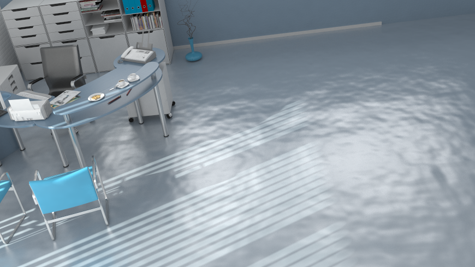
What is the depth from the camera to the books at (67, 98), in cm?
510.3
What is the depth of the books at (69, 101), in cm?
504.8
